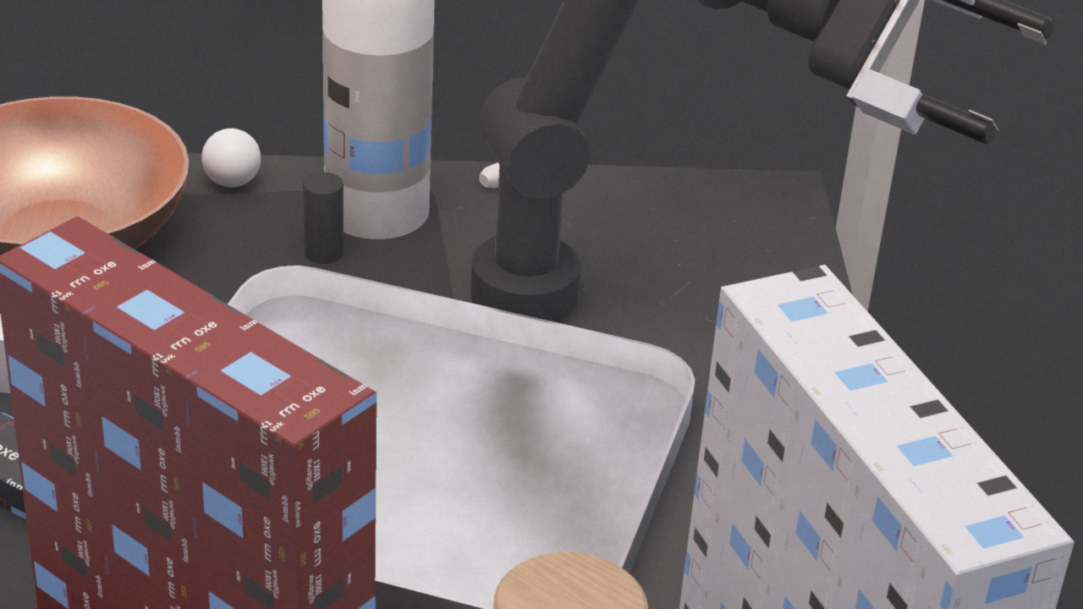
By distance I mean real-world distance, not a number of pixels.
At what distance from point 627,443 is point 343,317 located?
223 mm

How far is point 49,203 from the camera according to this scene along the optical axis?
147.9cm

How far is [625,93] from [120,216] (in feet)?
6.829

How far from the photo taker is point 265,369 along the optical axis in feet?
2.997

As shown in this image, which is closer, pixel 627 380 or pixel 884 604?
pixel 884 604

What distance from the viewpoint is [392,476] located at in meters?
1.262

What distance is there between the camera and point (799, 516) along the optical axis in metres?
0.910

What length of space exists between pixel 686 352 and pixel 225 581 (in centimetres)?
49.9

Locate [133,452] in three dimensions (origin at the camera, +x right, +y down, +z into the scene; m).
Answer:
(-0.191, 0.069, 0.964)

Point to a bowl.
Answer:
[86,168]

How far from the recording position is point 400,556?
3.956 feet

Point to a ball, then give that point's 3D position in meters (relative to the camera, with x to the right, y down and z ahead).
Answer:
(231,157), at (-0.224, -0.106, 1.487)

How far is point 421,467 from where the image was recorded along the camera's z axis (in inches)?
50.01

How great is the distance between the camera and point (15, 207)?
4.827 feet

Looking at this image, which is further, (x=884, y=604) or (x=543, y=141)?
(x=543, y=141)

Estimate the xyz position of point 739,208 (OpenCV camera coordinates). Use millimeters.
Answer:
(147, -71, 1530)

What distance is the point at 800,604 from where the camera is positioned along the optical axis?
0.927 m

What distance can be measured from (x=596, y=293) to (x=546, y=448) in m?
0.177

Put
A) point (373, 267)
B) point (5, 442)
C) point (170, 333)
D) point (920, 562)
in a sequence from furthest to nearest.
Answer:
point (373, 267), point (5, 442), point (170, 333), point (920, 562)
